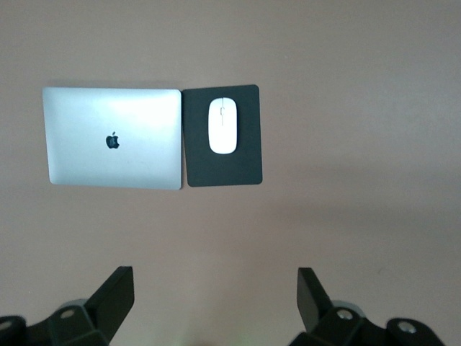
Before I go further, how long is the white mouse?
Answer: close to 4.5 inches
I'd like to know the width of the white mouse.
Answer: About 2.3 inches.
